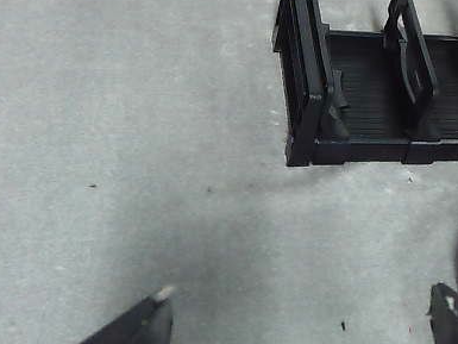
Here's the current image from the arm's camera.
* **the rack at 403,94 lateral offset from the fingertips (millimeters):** right by 76
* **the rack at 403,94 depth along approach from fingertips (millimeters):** 303
